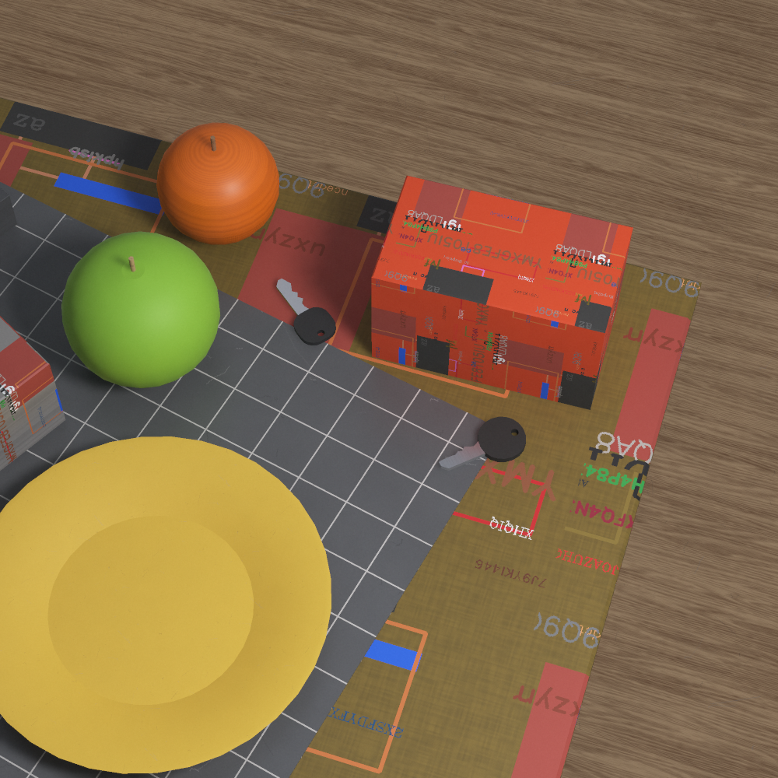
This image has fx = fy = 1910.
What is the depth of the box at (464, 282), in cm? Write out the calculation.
Actual size: about 12.2 cm
Edges: (376, 261), (613, 319)
Size in the image = sqrt((613 - 376)^2 + (319 - 261)^2) = 244 px
Distance = focal length * actual size / size in the image = 1910 * 12.2 / 244 = 95.5 cm
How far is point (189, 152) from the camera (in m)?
1.019
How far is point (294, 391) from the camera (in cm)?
101.3
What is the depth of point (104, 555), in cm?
95.9
